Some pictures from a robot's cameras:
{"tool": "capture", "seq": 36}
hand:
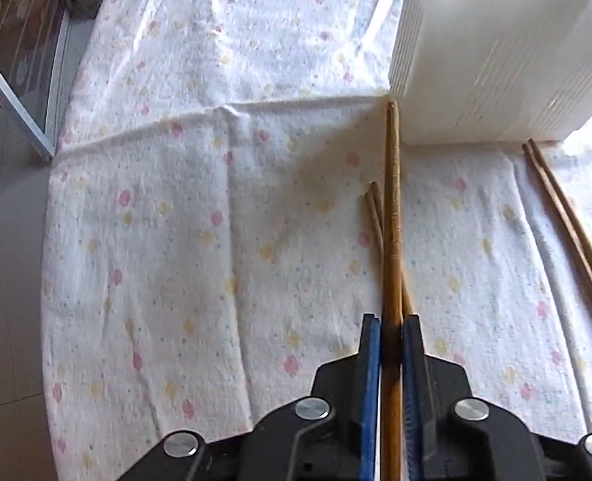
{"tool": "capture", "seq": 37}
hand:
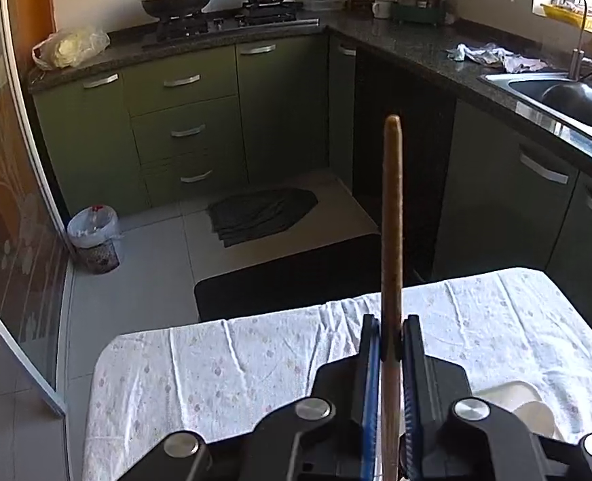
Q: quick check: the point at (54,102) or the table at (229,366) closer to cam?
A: The table at (229,366).
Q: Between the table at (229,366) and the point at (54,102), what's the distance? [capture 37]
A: 150.0cm.
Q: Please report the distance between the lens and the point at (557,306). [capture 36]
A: 20.8cm.
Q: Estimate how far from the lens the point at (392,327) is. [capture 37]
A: 11.4cm.
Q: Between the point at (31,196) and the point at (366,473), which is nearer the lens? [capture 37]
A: The point at (366,473).
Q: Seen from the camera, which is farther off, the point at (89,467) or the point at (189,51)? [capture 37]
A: The point at (189,51).
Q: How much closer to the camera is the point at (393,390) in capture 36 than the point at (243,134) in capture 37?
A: 168.7cm.
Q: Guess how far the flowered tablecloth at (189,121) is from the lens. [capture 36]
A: 26.3cm.
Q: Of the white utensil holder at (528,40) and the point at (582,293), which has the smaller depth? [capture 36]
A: The white utensil holder at (528,40).
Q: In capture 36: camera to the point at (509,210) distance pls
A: 23.0cm.
